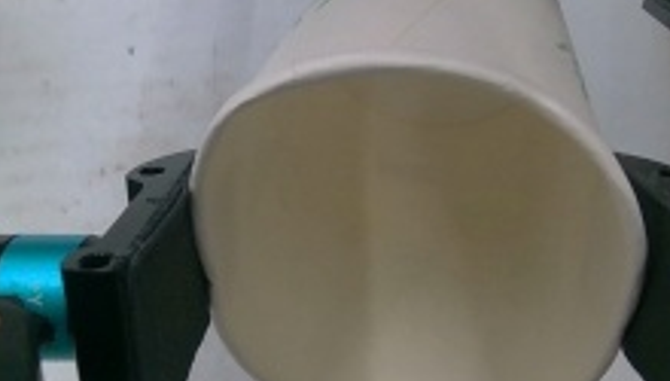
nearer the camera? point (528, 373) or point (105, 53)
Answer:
Point (528, 373).
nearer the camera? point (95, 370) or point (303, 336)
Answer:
Point (95, 370).
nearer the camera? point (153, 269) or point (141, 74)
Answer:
Point (153, 269).
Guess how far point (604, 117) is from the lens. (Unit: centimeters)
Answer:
22.8 centimetres.
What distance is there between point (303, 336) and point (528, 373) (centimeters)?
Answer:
3.4 centimetres.
